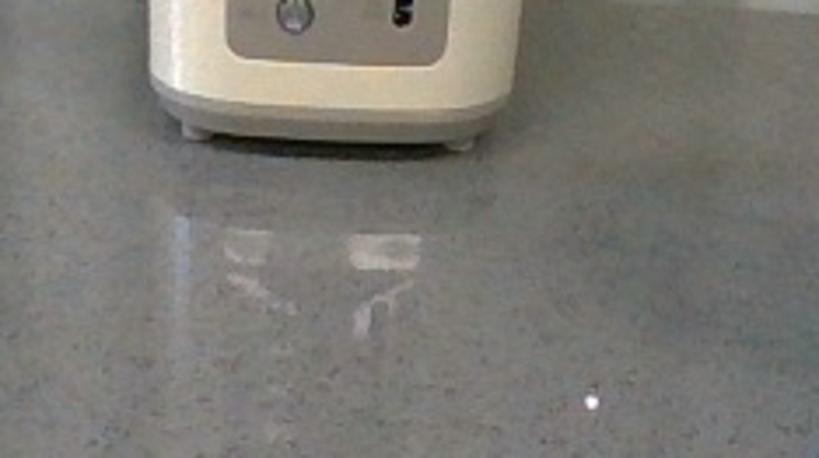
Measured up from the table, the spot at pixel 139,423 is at 0.0 inches.
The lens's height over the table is 8.6 inches.
